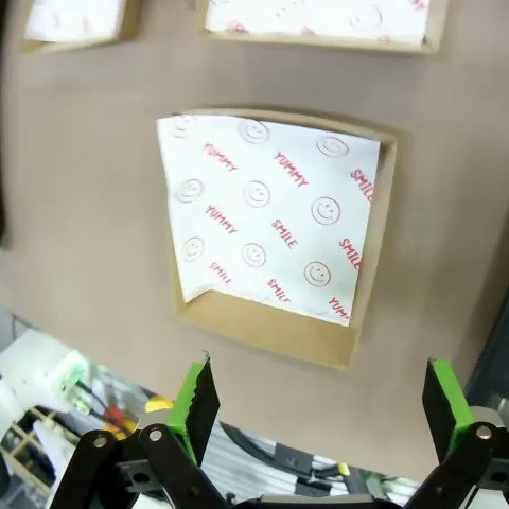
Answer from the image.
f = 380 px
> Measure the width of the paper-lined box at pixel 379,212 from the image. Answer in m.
around 0.133 m
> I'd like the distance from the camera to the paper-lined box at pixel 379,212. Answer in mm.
around 221 mm
